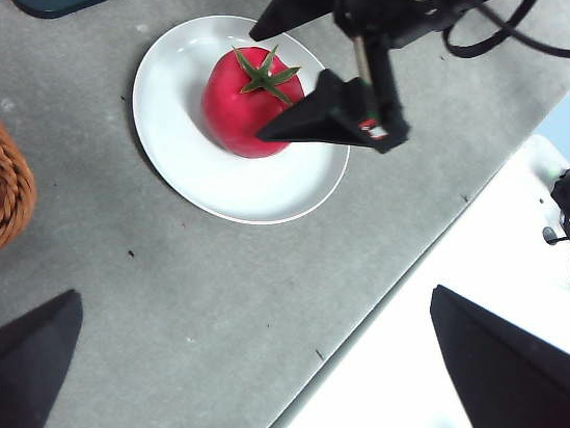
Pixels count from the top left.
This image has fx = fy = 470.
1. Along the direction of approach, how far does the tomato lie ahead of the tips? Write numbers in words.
Twenty-three centimetres.
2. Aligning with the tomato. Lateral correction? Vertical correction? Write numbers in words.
Left by one centimetre, up by two centimetres.
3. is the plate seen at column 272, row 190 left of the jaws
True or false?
False.
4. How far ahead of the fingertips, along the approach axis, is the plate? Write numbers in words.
Twenty-six centimetres.
